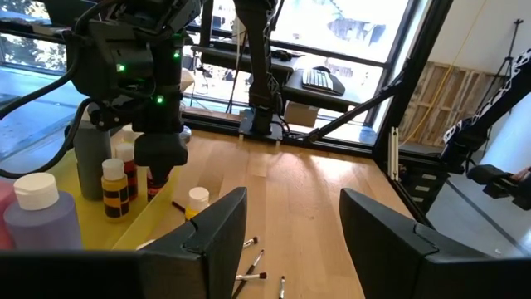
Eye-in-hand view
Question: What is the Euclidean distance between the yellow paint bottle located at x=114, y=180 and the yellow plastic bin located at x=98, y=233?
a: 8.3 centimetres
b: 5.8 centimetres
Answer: a

